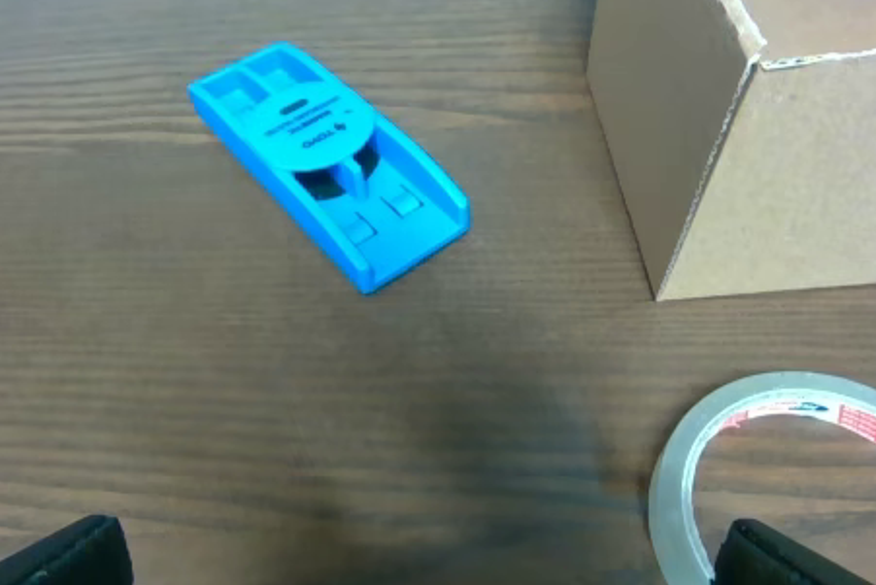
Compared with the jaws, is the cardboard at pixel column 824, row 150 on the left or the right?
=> right
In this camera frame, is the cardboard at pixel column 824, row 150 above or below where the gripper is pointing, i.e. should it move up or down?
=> up
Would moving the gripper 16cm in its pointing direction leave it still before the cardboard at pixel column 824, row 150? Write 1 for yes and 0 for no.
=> 0
